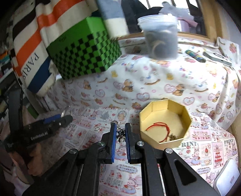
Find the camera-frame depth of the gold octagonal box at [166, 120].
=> The gold octagonal box at [166, 120] sits 0.216 m from the camera.
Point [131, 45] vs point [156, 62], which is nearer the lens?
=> The nearer to the camera, of point [131, 45] and point [156, 62], is point [156, 62].
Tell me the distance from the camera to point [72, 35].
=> The range from the camera to point [72, 35] is 0.145 m.
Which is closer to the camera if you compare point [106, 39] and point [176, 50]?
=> Comparing point [106, 39] and point [176, 50], the smaller distance from the camera belongs to point [176, 50].
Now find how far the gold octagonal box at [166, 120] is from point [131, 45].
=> The 3D distance between point [131, 45] and the gold octagonal box at [166, 120] comes to 0.245 m.
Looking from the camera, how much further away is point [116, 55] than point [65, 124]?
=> Point [116, 55] is farther from the camera than point [65, 124] by 0.081 m.
